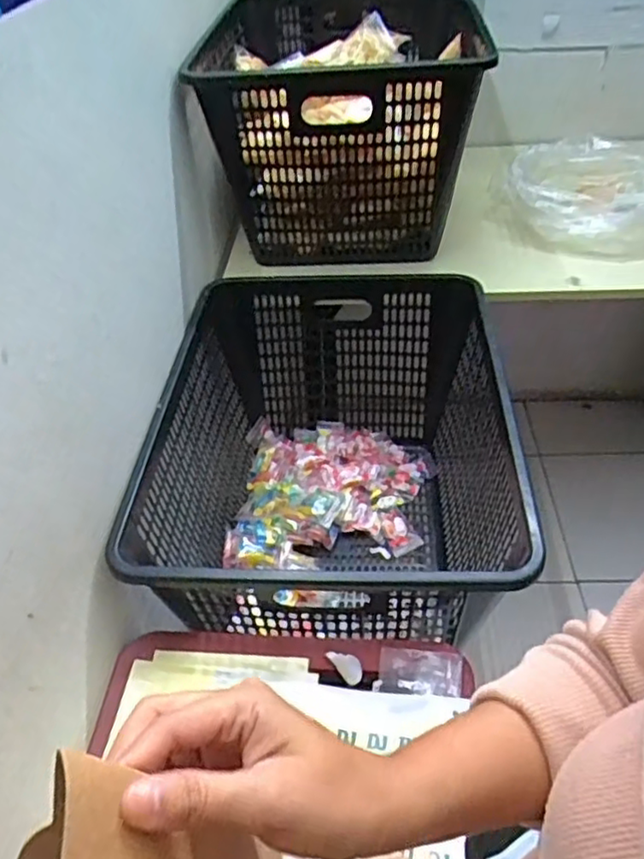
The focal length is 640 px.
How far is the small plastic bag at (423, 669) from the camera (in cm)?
64.7
